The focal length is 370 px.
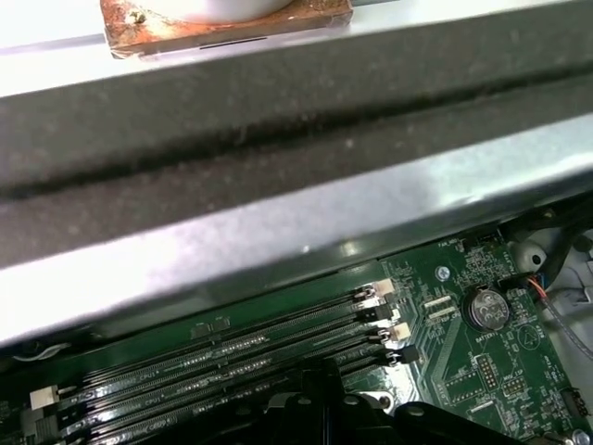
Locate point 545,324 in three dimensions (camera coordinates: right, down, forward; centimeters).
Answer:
(14.4, 5.5, 20.9)

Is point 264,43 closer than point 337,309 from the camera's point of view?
No

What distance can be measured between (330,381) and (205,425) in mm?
52

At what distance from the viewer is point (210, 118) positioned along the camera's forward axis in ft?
0.10

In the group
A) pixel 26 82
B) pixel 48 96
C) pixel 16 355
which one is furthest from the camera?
pixel 26 82

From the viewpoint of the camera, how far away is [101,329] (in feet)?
0.51

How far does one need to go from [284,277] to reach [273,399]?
68mm

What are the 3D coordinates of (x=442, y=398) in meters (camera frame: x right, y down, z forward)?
(0.070, 0.081, 0.173)

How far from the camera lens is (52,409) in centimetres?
13.7

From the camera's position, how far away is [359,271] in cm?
18.3

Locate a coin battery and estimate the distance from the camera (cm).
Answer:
[486, 308], 18.2 cm

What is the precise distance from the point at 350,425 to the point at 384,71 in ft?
0.27

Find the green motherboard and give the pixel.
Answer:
(463, 324)

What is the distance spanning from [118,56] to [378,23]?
0.17 meters

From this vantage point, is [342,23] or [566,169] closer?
[566,169]

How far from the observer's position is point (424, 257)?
0.19m

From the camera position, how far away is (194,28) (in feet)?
0.74

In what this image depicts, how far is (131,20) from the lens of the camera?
220mm

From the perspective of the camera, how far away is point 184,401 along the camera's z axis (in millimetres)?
157
